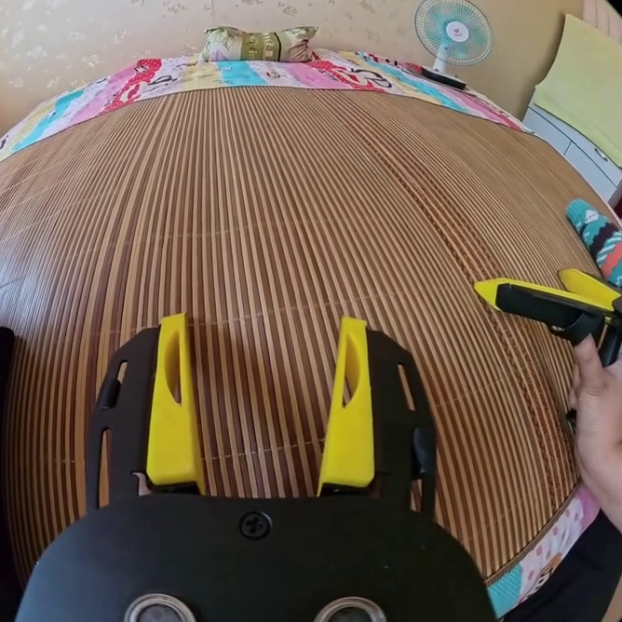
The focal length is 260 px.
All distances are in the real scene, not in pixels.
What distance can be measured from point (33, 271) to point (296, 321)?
25.0 cm

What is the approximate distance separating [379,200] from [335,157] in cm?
9.2

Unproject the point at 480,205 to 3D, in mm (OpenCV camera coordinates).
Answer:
(233, -140, 303)

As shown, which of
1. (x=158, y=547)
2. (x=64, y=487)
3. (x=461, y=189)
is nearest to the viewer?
(x=158, y=547)

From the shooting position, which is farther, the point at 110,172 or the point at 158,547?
the point at 110,172

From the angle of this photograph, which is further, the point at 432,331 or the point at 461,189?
the point at 461,189

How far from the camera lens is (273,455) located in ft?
0.408

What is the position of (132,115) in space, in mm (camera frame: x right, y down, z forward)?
(-321, -384, 342)

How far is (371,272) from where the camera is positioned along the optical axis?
200 mm

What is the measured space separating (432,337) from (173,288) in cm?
18.6

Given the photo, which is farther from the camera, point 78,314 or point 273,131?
point 273,131

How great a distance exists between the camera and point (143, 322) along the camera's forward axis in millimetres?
148

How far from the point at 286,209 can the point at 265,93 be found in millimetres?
413

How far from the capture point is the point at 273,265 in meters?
0.188

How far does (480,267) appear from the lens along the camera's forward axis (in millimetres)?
234

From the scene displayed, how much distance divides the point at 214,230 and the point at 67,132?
1.834 ft

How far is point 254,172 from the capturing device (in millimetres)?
250

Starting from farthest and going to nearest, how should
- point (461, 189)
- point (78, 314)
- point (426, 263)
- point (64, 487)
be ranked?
point (461, 189) > point (426, 263) > point (78, 314) > point (64, 487)

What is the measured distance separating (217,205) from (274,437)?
198 mm

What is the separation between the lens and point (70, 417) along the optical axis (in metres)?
0.108

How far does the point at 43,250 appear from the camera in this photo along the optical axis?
165 mm

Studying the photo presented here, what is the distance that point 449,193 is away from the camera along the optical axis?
0.977ft

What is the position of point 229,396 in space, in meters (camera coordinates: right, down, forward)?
(-0.045, 0.048, 0.137)
